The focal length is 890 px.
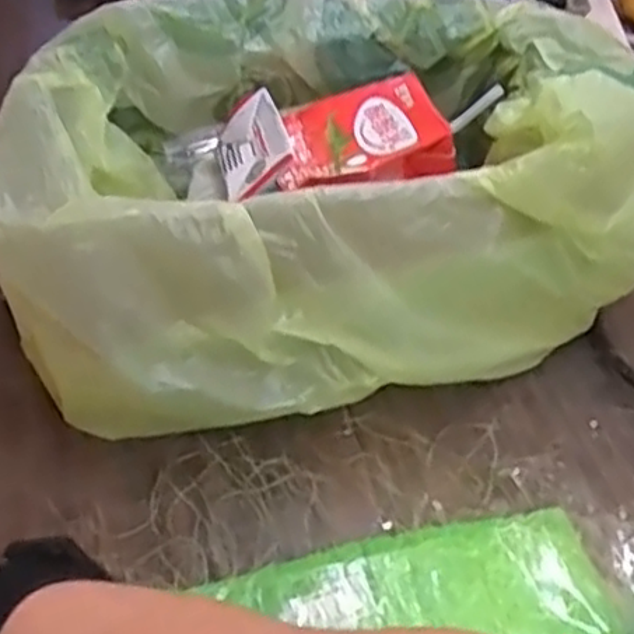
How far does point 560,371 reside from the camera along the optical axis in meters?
0.422

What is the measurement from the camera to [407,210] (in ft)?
1.146

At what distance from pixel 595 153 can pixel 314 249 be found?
0.114m

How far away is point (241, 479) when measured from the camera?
1.259ft

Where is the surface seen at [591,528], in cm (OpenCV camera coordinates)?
(10.8, 8.2, 35.6)

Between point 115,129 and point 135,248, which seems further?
point 115,129

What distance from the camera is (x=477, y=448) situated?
39.1 cm

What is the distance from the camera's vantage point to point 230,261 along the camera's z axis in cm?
34.3

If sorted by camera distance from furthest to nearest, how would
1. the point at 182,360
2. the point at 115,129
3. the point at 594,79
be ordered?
the point at 115,129 > the point at 182,360 > the point at 594,79

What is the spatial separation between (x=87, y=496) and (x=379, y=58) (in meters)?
0.241

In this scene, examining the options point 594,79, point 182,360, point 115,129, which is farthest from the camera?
point 115,129

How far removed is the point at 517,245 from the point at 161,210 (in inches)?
5.76

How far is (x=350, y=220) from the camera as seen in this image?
34.7 centimetres

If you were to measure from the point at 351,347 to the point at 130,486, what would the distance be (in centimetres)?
10.8

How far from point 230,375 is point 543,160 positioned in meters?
0.152

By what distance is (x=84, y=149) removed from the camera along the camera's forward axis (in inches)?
15.81

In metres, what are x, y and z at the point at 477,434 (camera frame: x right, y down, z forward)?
(0.071, 0.051, 0.397)

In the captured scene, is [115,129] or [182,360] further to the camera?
[115,129]

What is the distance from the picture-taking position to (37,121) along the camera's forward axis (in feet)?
1.255

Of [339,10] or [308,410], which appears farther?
[339,10]

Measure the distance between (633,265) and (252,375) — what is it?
171 mm

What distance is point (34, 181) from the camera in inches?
14.54

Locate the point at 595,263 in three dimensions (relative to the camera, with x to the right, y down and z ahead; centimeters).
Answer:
(11.8, -2.3, 37.4)
